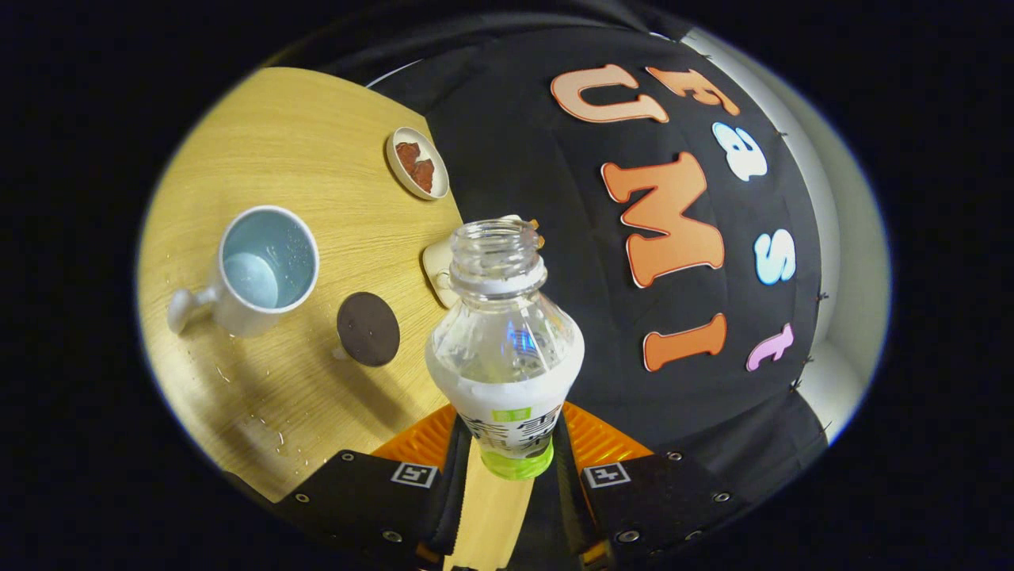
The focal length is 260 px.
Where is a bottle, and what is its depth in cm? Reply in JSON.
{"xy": [505, 349], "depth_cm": 8.0}
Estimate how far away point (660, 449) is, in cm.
75.1
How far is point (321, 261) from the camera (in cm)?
23.9
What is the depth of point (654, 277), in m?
0.573
